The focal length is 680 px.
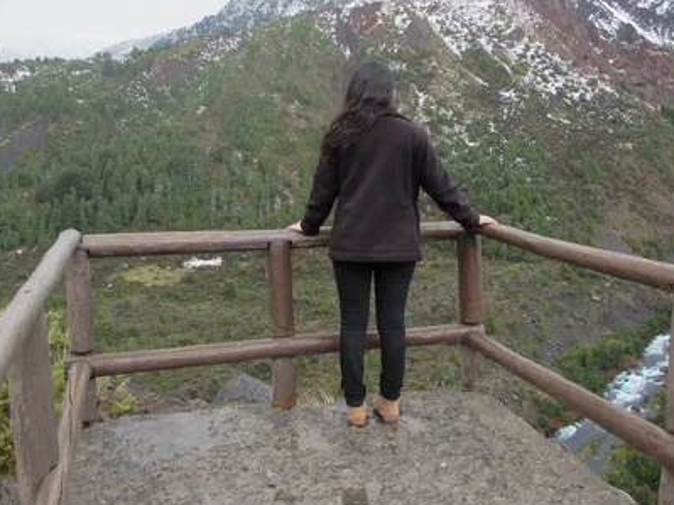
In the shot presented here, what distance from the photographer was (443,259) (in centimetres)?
4685

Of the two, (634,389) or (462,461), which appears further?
(634,389)

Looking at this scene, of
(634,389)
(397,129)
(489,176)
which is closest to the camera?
(397,129)

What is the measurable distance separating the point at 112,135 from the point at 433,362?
125 feet

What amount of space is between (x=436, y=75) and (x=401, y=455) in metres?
62.3

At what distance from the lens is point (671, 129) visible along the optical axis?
7006 centimetres

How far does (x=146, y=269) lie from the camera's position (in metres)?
43.6

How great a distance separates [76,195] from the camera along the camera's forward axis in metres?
49.6

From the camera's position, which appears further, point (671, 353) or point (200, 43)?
point (200, 43)

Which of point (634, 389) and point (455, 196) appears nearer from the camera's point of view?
point (455, 196)

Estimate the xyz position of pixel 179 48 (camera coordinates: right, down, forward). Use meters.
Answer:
(-15.75, -20.63, 68.52)

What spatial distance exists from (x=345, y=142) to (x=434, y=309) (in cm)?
3193

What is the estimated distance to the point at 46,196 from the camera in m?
49.8

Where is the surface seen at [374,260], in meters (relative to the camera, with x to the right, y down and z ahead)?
(0.18, 0.04, 3.24)

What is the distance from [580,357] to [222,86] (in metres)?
37.6

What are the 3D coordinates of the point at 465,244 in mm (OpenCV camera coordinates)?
(763, -51, 3980)

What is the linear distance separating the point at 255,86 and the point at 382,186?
59094mm

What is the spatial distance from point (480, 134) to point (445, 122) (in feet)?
11.3

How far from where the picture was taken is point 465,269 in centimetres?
408

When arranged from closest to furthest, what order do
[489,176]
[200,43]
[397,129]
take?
[397,129] → [489,176] → [200,43]

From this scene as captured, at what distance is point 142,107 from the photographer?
6107 centimetres

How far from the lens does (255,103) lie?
5771 centimetres

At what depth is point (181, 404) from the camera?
20.6 feet
